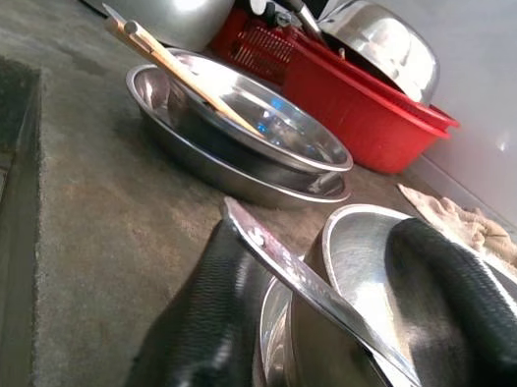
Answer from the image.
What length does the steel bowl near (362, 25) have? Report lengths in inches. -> 6.8 inches.
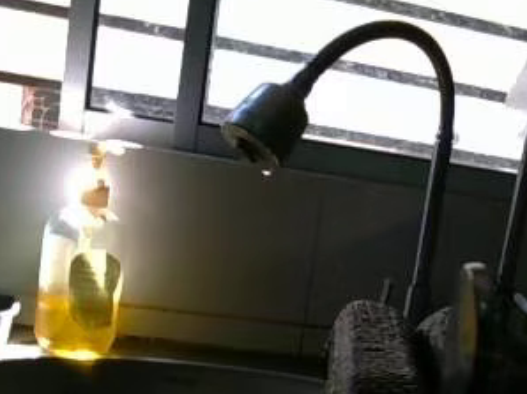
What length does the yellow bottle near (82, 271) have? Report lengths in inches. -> 7.7 inches.
